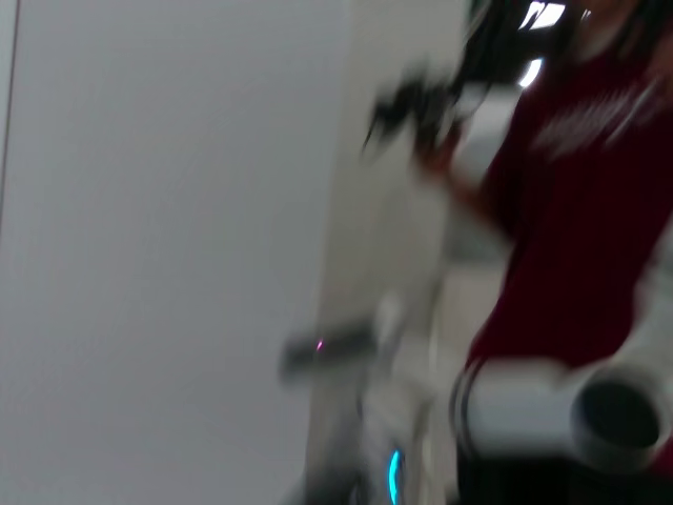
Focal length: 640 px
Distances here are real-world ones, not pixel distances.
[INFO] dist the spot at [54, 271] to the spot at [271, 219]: 25 centimeters
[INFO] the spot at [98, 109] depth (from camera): 72 centimeters
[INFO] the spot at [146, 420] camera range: 76 centimeters
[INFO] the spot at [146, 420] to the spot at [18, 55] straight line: 43 centimeters
